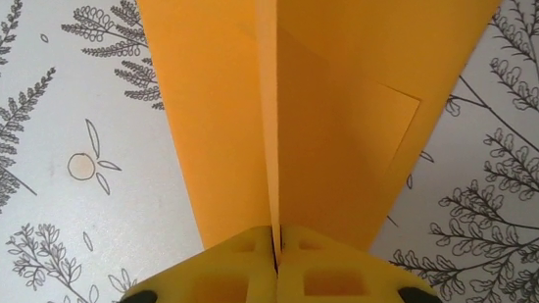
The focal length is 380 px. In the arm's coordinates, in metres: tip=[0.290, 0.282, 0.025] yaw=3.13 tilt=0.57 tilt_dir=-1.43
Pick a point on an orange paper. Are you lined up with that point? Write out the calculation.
Orange paper: at (318, 1)
Spot straight below the gripper: (279, 234)
Offset right in the image: about 0.012 m
Offset up in the image: about 0.064 m
Image right, in the arm's axes = (cos(yaw), sin(yaw)) = (cos(3.13), sin(3.13)) = (-1.000, 0.012)
Image up, in the arm's axes = (-sin(yaw), cos(yaw)) = (-0.012, -1.000)
Move = offset right * image right + offset up * image up = 0.012 * (-1.000, 0.012) + 0.064 * (-0.012, -1.000) = (-0.013, -0.064) m
Target = tip + move = (0.290, 0.282) + (-0.013, -0.064) = (0.277, 0.218) m
Length of the move = sqrt((-0.013)^2 + (-0.064)^2) = 0.065 m
Lined up (within 0.02 m)? 0.065 >= 0.02, so no
